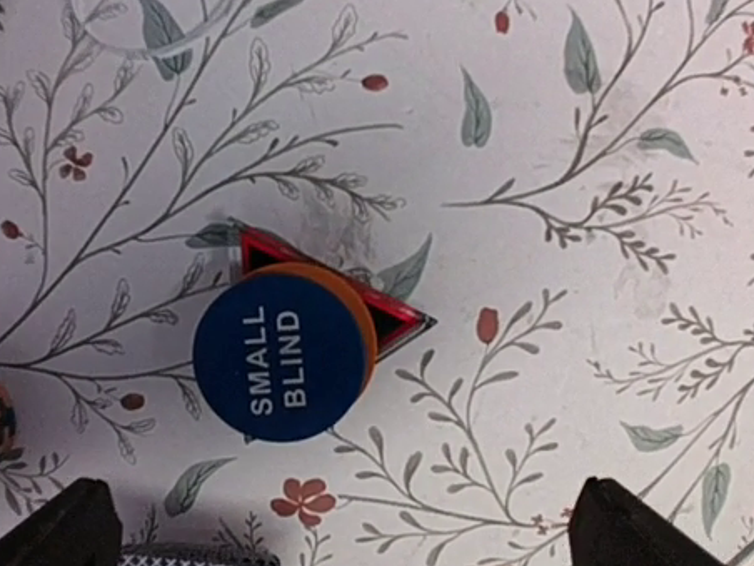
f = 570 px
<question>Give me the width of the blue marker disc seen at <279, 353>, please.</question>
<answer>48 millimeters.</answer>
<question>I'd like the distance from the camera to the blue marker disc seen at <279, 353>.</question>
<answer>154 millimeters.</answer>
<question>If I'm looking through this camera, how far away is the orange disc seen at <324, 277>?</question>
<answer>159 millimeters.</answer>
